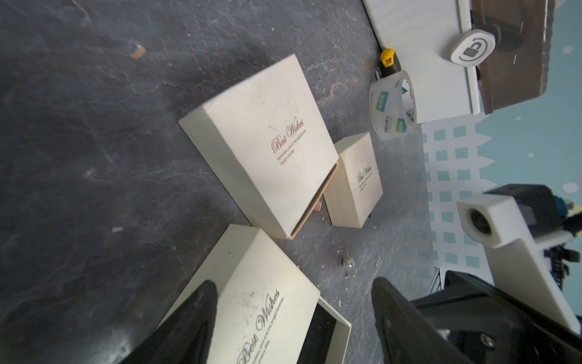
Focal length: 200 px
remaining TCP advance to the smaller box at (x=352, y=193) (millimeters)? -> approximately 114 millimeters
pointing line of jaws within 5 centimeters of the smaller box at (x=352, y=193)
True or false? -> false
